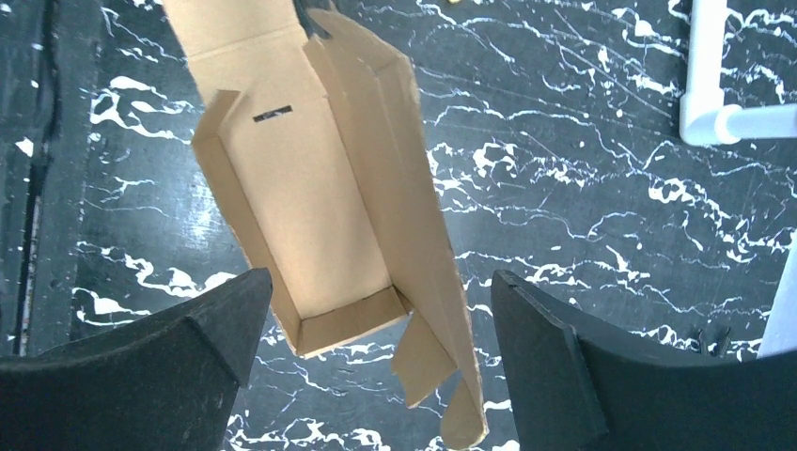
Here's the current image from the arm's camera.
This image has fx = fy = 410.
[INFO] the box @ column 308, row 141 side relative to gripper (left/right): left
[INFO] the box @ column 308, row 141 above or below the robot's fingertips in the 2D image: above
